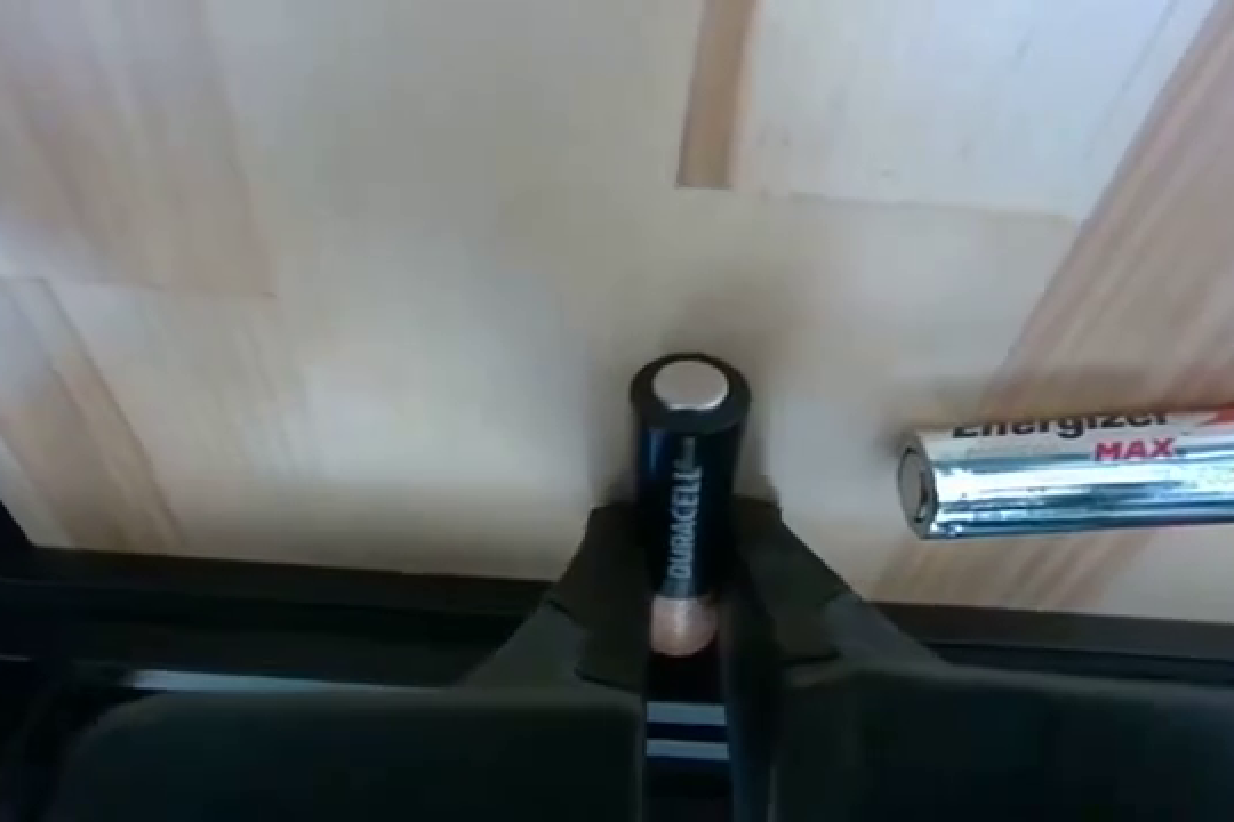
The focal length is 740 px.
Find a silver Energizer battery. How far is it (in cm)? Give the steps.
Location: (1095, 466)
Edge pixels: (1096, 414), (1104, 528)
Size in the image = √((1104 − 1096)² + (528 − 414)²) = 114 px
True size ≈ 1.3 cm
Depth = focal length × true size ÷ size in the image = 740 × 1.3 ÷ 114 = 8.4 cm
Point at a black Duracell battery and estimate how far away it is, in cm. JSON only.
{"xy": [684, 508], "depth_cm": 8.7}
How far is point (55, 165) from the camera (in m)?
0.08
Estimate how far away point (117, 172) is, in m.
0.08
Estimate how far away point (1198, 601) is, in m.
0.11
